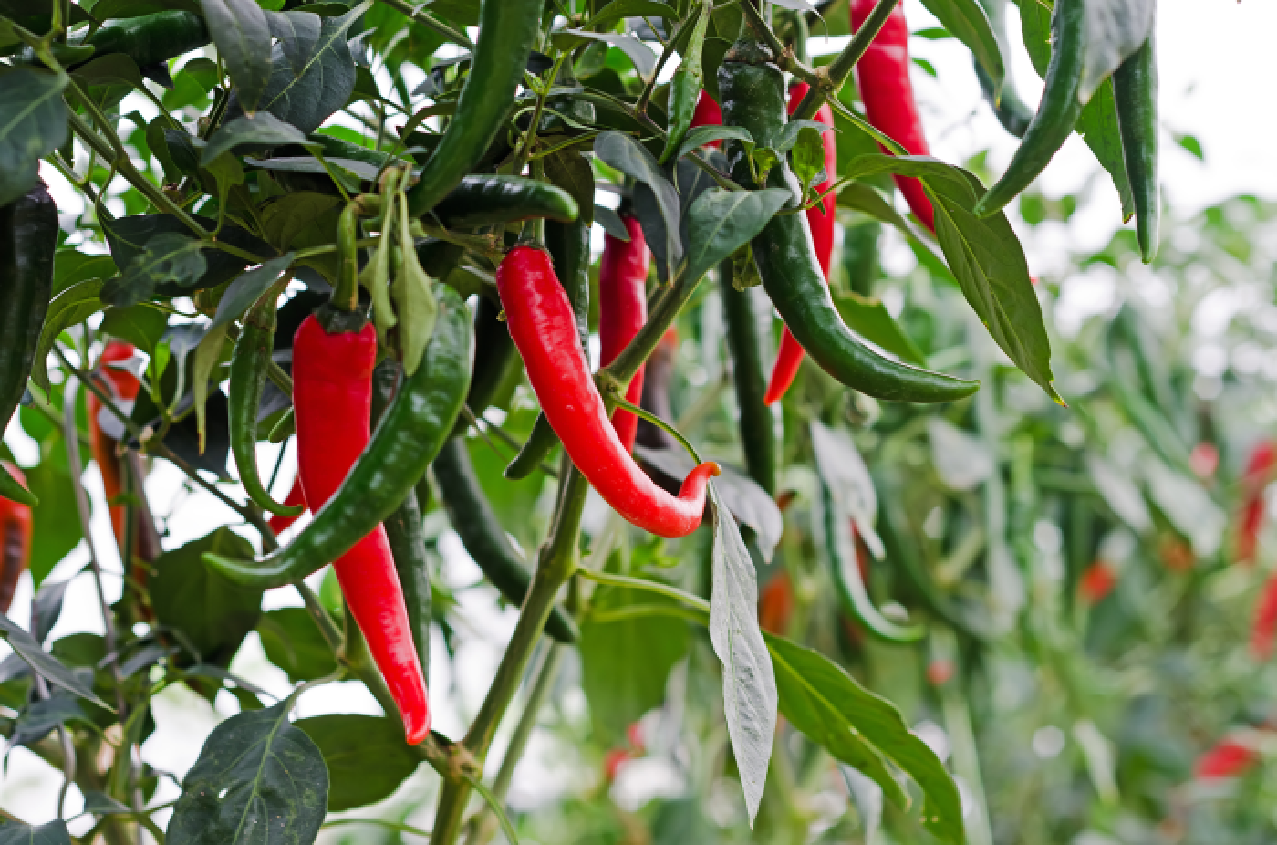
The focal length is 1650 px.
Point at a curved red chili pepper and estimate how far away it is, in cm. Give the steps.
Location: (325, 473)
Edge pixels: (311, 316), (413, 743)
Size in the image = √((413 - 311)² + (743 - 316)²) = 439 px
Real size ≈ 12.4 cm
Distance from the camera = focal length · real size / size in the image = 1650 · 12.4 / 439 = 46.6 cm
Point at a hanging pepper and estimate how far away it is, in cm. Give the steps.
Location: (799, 252)
Edge pixels: (723, 62), (883, 398)
Size in the image = √((883 - 723)² + (398 - 62)²) = 372 px
Real size ≈ 10.9 cm
Distance from the camera = focal length · real size / size in the image = 1650 · 10.9 / 372 = 48.3 cm
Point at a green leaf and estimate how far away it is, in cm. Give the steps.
Location: (739, 654)
Edge pixels: (714, 482), (750, 825)
Size in the image = √((750 - 714)² + (825 - 482)²) = 345 px
Real size ≈ 10.2 cm
Distance from the camera = focal length · real size / size in the image = 1650 · 10.2 / 345 = 48.8 cm
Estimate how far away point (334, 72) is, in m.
0.481
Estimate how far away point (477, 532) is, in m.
0.644
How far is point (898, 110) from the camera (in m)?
0.599
